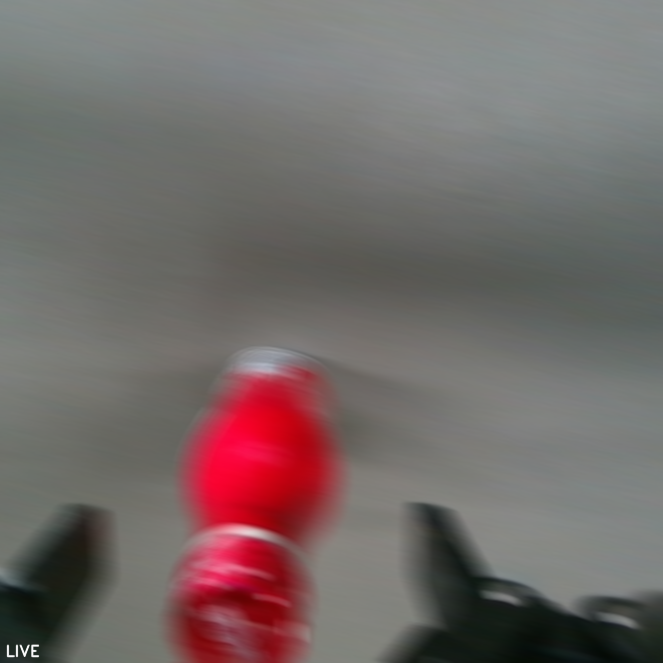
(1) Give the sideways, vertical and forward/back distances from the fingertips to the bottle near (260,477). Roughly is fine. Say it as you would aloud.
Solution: Right: two millimetres, up: thirteen millimetres and back: four millimetres
